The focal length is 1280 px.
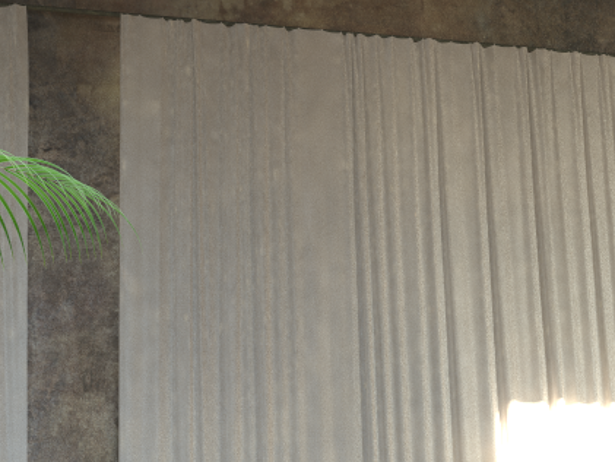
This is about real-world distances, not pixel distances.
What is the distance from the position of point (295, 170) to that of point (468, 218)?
2.00 m

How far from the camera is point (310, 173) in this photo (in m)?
14.4

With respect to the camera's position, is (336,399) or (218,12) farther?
(218,12)

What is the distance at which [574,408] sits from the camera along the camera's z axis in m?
14.0

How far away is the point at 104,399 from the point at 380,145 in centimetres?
423

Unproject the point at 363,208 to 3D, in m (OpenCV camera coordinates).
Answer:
(0.61, -0.23, 14.34)

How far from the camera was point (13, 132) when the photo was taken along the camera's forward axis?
1392 centimetres

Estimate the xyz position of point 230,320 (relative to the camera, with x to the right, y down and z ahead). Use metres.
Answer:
(-0.81, 0.93, 13.55)

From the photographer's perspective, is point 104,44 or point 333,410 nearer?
point 333,410

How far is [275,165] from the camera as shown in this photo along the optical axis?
1438 cm

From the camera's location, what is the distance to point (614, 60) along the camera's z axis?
15.8 metres

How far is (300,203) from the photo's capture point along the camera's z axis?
14.3 meters

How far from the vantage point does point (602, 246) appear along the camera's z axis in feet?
48.6

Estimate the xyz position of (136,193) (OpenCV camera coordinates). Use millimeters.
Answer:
(-1796, -369, 13919)

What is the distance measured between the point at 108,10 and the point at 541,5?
5.10 meters

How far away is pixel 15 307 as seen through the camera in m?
13.2

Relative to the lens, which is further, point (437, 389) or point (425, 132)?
point (425, 132)

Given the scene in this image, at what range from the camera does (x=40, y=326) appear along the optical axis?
13.3m

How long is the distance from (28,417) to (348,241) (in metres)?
3.91

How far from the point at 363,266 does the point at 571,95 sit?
11.2 ft

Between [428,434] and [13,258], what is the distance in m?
4.68
